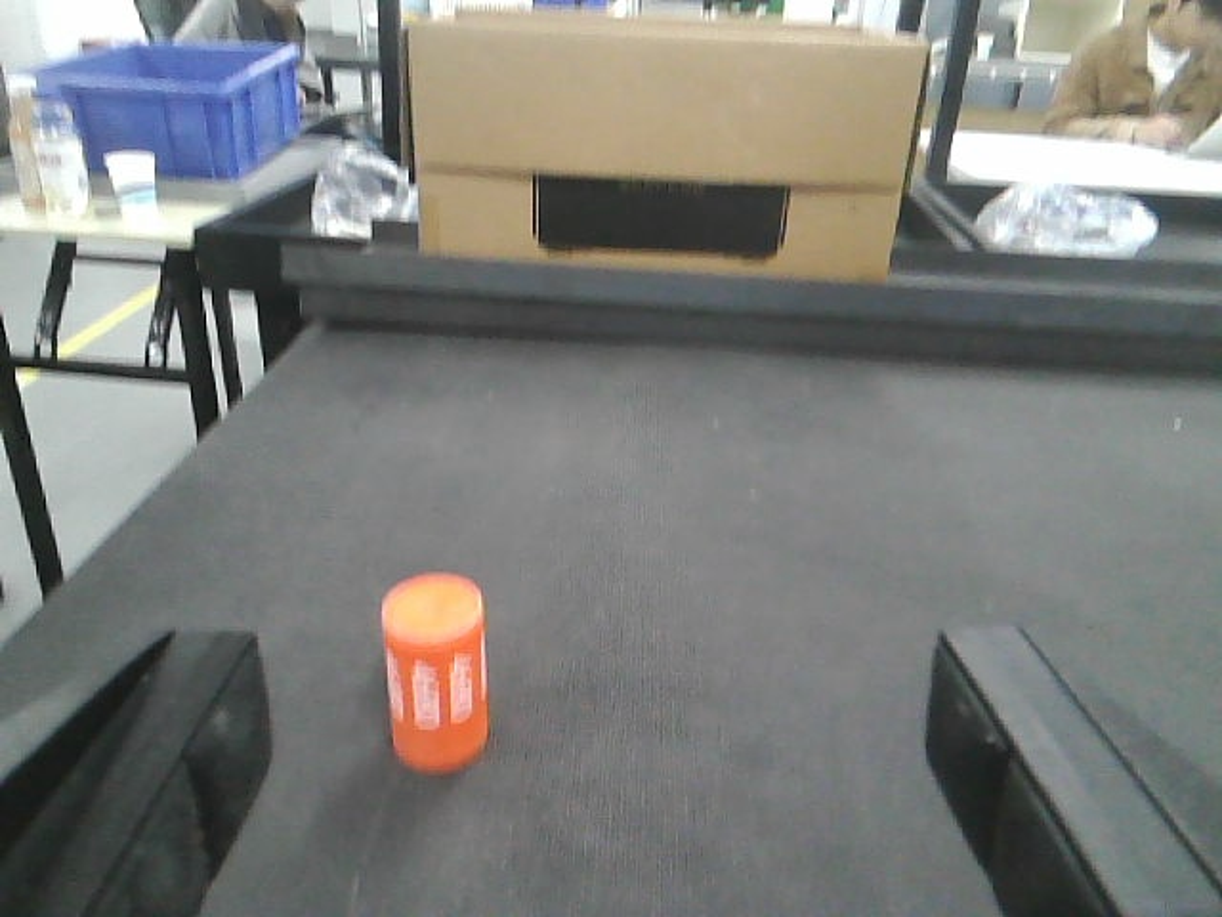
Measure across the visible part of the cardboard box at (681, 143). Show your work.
Actual size ≈ 46.4 cm
Edges: (413, 127), (909, 157)
Size in pixels = √((909 - 413)² + (157 - 127)²) = 497 px
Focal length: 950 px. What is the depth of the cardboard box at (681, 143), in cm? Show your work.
Distance = focal length · actual size / size in pixels = 950 · 46.4 / 497 = 88.7 cm
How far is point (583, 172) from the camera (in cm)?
90.1
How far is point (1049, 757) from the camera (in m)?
0.087
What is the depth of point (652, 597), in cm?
57.8
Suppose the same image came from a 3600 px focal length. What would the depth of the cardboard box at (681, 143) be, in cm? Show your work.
Distance = focal length · actual size / size in pixels = 3600 · 46.4 / 497 = 336.1 cm
